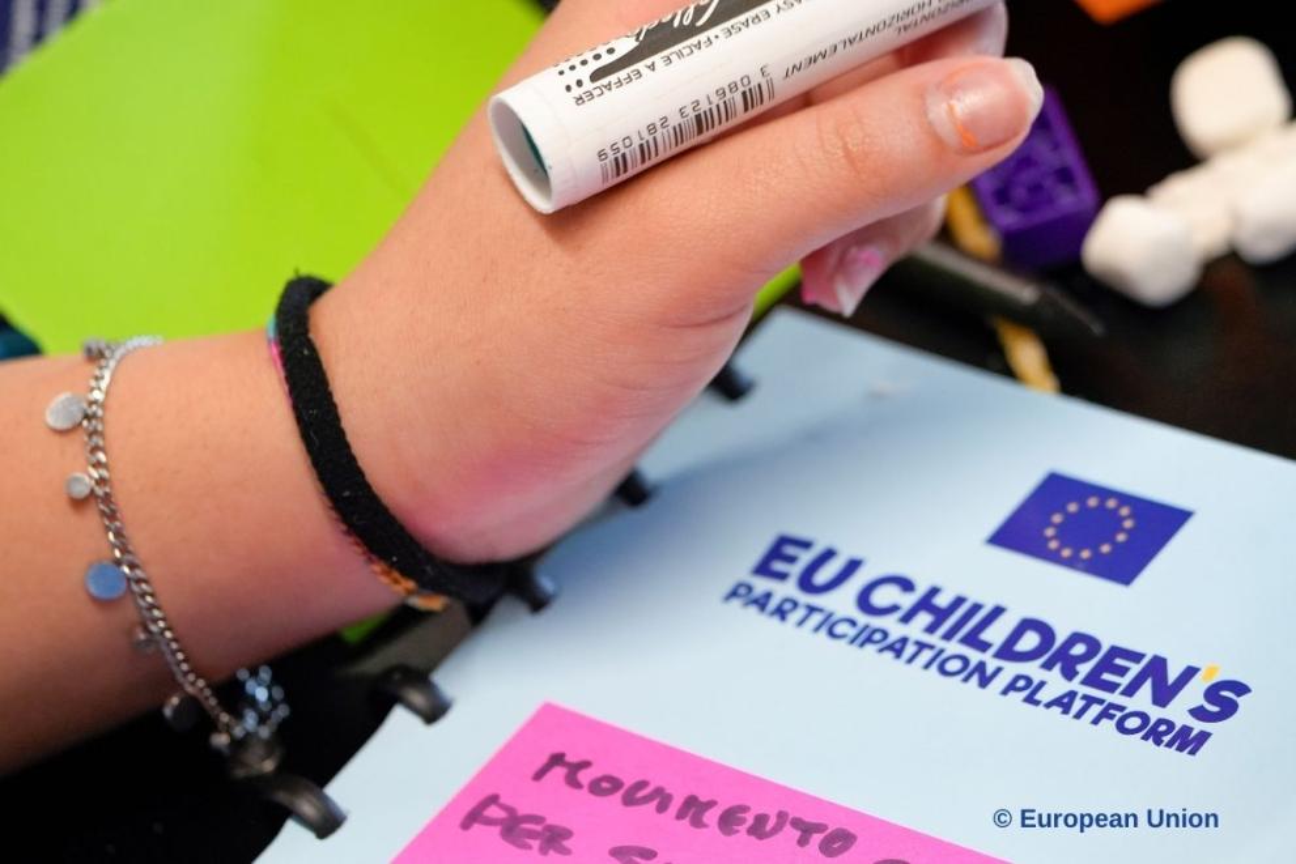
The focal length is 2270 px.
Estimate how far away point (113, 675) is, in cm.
33.1
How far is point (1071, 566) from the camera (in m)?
0.313
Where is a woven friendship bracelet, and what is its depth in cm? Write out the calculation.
Pixel: (351, 472)
Edges: (275, 313), (474, 603)
Size in the image = √((474 − 275)² + (603 − 313)²) = 352 px
True size ≈ 5.0 cm
Distance = focal length × true size ÷ size in the image = 2270 × 5.0 ÷ 352 = 32.2 cm
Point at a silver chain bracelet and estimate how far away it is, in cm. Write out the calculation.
Pixel: (139, 583)
Edges: (84, 348), (249, 771)
Size in the image = √((249 − 84)² + (771 − 348)²) = 454 px
True size ≈ 6.6 cm
Distance = focal length × true size ÷ size in the image = 2270 × 6.6 ÷ 454 = 33.0 cm
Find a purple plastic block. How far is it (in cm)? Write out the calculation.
Pixel: (1041, 194)
Edges: (1032, 267), (1054, 90)
Size in the image = √((1054 − 1032)² + (267 − 90)²) = 178 px
True size ≈ 2.9 cm
Distance = focal length × true size ÷ size in the image = 2270 × 2.9 ÷ 178 = 37.0 cm
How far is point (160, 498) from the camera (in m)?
0.325
